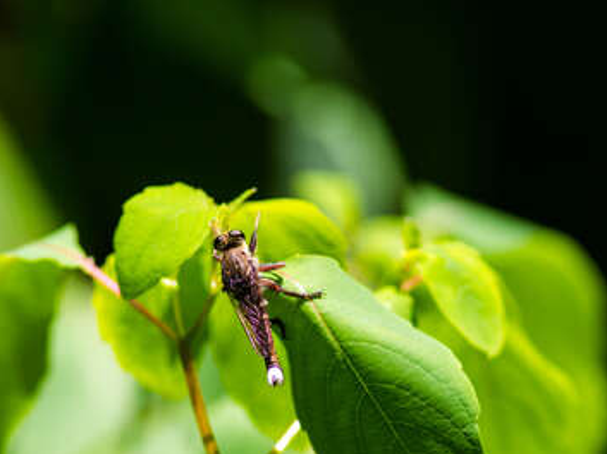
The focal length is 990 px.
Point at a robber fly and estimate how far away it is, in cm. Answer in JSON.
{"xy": [251, 293], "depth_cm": 14.2}
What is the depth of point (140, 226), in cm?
13.9
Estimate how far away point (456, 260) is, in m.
0.159
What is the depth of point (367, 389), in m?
0.134
